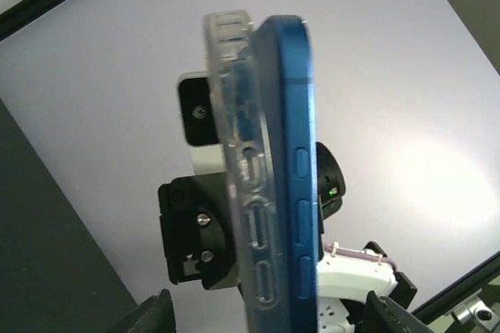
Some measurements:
Tell me how the hand must move, in its own frame, to be at the blue-edged phone. No need to be exact. Say it as you would aloud.
=> right zero inches, up three inches and forward zero inches
